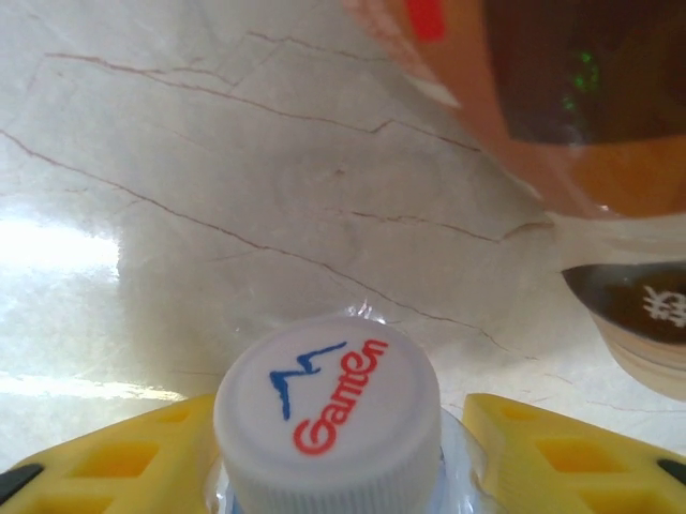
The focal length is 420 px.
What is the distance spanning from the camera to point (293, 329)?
0.083 m

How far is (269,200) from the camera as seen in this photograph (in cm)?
7.3

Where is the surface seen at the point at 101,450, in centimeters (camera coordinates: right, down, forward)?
(-3.9, 3.2, 6.9)

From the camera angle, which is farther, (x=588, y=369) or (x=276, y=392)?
(x=588, y=369)

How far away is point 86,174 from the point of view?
0.067 meters

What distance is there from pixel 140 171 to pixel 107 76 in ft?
0.047

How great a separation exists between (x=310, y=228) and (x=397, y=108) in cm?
2.5

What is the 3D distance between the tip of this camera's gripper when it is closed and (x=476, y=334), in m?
0.035

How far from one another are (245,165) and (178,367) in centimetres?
4.7

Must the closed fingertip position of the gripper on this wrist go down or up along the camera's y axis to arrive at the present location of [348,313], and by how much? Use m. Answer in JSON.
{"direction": "up", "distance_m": 0.024}

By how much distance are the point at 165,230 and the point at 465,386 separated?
7.8 centimetres

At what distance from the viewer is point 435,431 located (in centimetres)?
6.8

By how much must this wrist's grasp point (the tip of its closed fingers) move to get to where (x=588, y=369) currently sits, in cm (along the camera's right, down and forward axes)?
(6.3, -0.6, 1.4)

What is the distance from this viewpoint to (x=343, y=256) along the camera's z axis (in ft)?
0.265

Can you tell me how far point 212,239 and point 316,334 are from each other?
0.026 metres

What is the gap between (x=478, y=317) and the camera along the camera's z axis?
3.67 inches

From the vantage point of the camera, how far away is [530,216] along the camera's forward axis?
0.269 ft

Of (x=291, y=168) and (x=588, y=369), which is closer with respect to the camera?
(x=291, y=168)

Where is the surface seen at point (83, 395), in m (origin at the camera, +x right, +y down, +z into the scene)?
(-0.054, 0.029, 0.088)

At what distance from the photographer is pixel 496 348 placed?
0.099 metres

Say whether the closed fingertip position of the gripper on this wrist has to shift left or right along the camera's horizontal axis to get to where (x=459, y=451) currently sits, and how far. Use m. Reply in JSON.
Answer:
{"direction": "right", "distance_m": 0.025}

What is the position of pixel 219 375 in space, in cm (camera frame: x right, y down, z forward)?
(-2.6, 2.5, 9.1)

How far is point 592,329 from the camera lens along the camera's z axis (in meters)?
0.100

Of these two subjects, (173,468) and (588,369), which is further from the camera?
(588,369)

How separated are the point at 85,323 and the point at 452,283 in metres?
0.073
